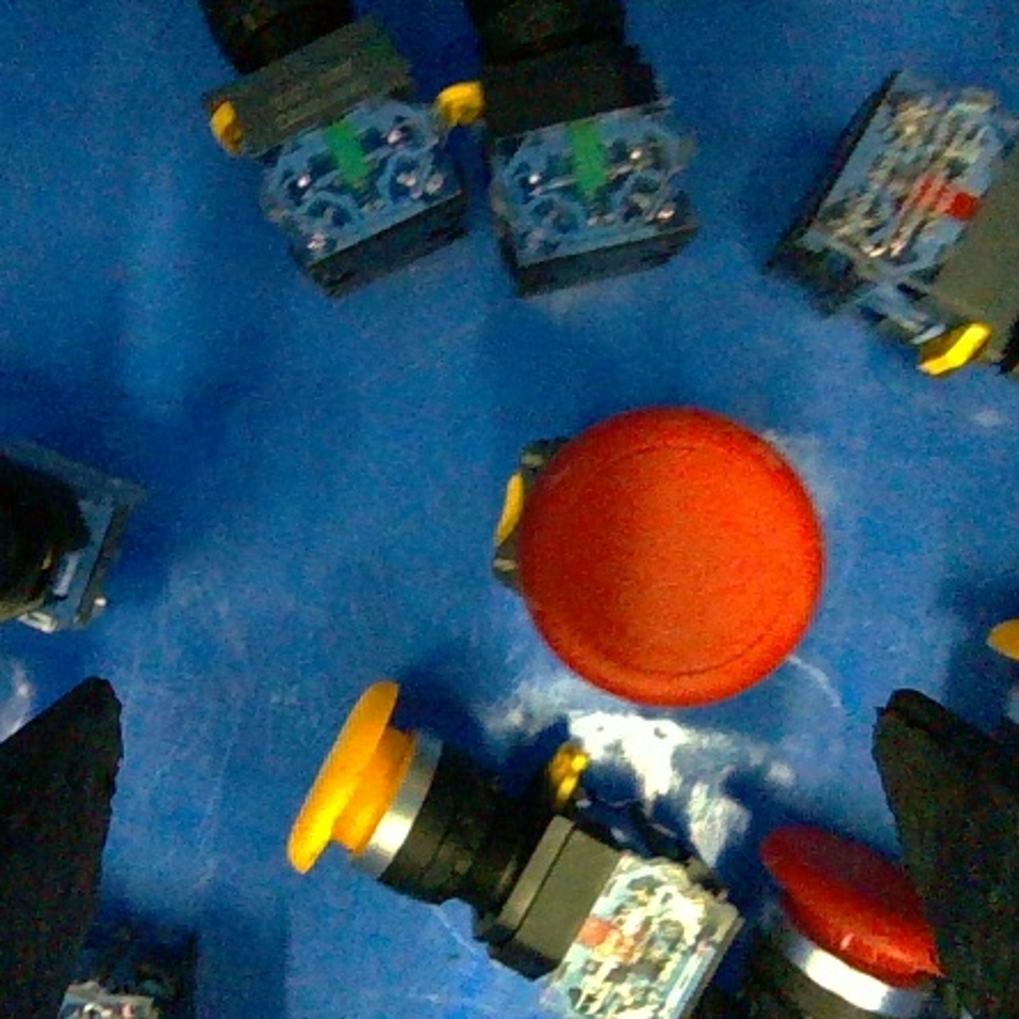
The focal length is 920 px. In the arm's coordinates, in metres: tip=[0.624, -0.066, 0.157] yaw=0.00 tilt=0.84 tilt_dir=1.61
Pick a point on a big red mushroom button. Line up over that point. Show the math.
Big red mushroom button: at (666, 556)
Going straight down, the gripper lands at: (458, 744)
Gap right in the picture ≈ 0.024 m
Gap up in the picture ≈ 0.019 m
Picture right, in the arm's axes = (cos(yaw), sin(yaw)) = (cos(0.00), sin(0.00)) = (1.000, 0.000)
Picture up, in the arm's axes = (-sin(yaw), cos(yaw)) = (0.000, 1.000)
Move = gap right × picture right + gap up × picture up = 0.024 × (1.000, 0.000) + 0.019 × (0.000, 1.000) = (0.024, 0.019) m
New position = tip + move = (0.624, -0.066) + (0.024, 0.019) = (0.648, -0.047) m
Distance to move = √(0.024² + 0.019²) = 0.031 m
Lined up before the move (within 0.02 m)? 0.031 ≥ 0.02, so no
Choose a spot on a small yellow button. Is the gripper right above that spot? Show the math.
Small yellow button: at (354, 781)
Going straight down, the gripper lands at: (458, 744)
Gap right in the picture ≈ -0.018 m
Gap up in the picture ≈ -0.007 m
Picture right, in the arm's axes = (cos(yaw), sin(yaw)) = (cos(0.00), sin(0.00)) = (1.000, 0.000)
Picture up, in the arm's axes = (-sin(yaw), cos(yaw)) = (0.000, 1.000)
Move = gap right × picture right + gap up × picture up = -0.018 × (1.000, 0.000) + (-0.007) × (0.000, 1.000) = (-0.018, -0.007) m
New position = tip + move = (0.624, -0.066) + (-0.018, -0.007) = (0.606, -0.073) m
Distance to move = √((-0.018)² + (-0.007)²) = 0.019 m
Lined up (within 0.02 m)? 0.019 < 0.02, so yes
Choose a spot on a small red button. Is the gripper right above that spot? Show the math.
Small red button: at (848, 898)
Going straight down, the gripper lands at: (458, 744)
Gap right in the picture ≈ 0.067 m
Gap up in the picture ≈ -0.026 m
Picture right, in the arm's axes = (cos(yaw), sin(yaw)) = (cos(0.00), sin(0.00)) = (1.000, 0.000)
Picture up, in the arm's axes = (-sin(yaw), cos(yaw)) = (0.000, 1.000)
Move = gap right × picture right + gap up × picture up = 0.067 × (1.000, 0.000) + (-0.026) × (0.000, 1.000) = (0.067, -0.026) m
New position = tip + move = (0.624, -0.066) + (0.067, -0.026) = (0.691, -0.092) m
Distance to move = √(0.067² + (-0.026)²) = 0.072 m
Lined up (within 0.02 m)? 0.072 ≥ 0.02, so no
